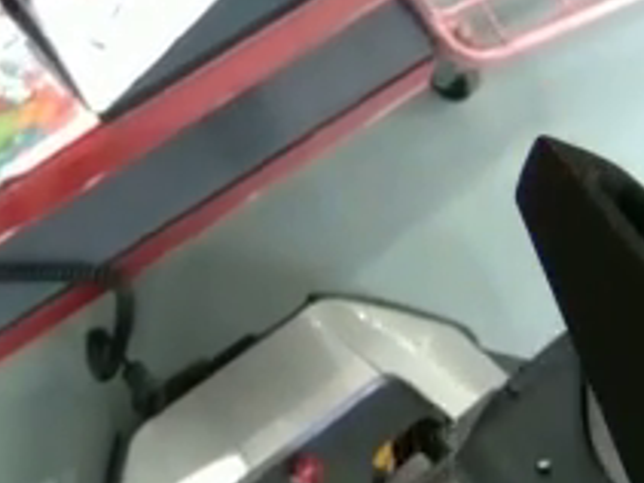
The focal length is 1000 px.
Looking through the camera, the surface at column 166, row 426 is about 90 cm away.
From the viewpoint of this photo, the surface at column 477, row 215 is 131 cm away.
The z-distance from the camera to the surface at column 62, row 438 is 108 cm.
The distance between the lens and the snack bags at column 7, row 105 is 59 cm.
